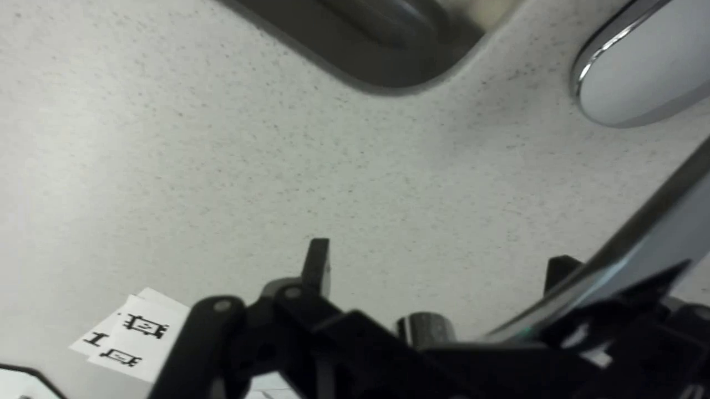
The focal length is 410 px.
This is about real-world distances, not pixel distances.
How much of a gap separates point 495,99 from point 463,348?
147 millimetres

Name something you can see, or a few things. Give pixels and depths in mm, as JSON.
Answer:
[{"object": "tap nozzle", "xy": [610, 287], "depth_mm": 108}]

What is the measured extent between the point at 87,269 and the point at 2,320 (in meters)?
0.19

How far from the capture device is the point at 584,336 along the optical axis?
0.12 metres

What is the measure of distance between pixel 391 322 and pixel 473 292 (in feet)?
0.28

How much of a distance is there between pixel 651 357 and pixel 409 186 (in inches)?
6.97

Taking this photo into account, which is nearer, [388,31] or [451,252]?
[388,31]

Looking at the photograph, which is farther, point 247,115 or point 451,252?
point 451,252

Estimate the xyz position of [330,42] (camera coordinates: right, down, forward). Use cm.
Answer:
(-1.3, -8.0, 20.5)

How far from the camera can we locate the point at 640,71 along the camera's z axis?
0.594ft

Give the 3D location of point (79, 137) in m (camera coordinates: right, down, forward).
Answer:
(-0.170, -0.039, 0.249)

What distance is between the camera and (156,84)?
217 millimetres

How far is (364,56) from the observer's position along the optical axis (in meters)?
0.21

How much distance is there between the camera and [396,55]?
0.683ft

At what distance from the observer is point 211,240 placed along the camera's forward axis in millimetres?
309

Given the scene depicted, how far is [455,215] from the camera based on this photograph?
268mm

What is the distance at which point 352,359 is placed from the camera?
0.276ft

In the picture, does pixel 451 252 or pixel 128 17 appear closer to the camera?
pixel 128 17
